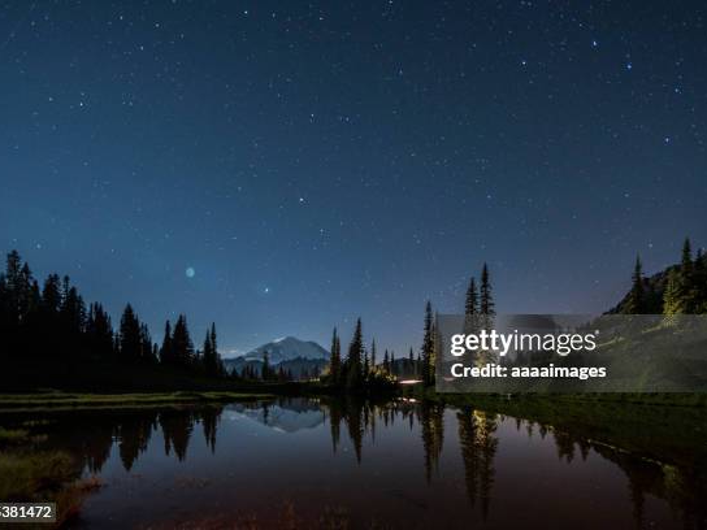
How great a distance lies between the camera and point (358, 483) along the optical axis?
19.8m

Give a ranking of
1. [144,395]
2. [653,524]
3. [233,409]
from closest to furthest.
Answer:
[653,524] → [233,409] → [144,395]

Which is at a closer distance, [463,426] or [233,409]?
[463,426]

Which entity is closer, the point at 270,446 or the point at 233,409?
the point at 270,446

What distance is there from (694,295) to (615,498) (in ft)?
217

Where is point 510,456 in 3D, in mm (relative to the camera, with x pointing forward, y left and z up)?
(24602, -9626, -11792)

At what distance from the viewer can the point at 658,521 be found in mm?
13726

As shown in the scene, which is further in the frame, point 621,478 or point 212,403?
point 212,403

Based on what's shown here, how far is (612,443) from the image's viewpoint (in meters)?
26.5

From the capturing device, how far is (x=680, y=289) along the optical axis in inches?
2611

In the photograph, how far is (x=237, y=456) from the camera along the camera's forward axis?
2638 centimetres

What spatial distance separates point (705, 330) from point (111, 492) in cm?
7064

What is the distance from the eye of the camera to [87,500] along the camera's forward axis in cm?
1670

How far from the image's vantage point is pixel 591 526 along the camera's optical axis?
13.6 m

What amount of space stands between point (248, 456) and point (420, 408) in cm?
3696

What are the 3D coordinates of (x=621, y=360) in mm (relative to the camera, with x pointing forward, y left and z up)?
(62059, -41880, -14961)

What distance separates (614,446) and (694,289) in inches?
2204

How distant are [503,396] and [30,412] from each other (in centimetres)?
6087

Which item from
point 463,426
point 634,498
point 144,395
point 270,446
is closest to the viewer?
point 634,498

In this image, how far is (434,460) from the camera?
953 inches

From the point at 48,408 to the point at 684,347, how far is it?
83519mm

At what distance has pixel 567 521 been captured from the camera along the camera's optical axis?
1419cm

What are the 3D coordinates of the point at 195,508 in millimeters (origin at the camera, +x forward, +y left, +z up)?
(15828, 6098, -9446)
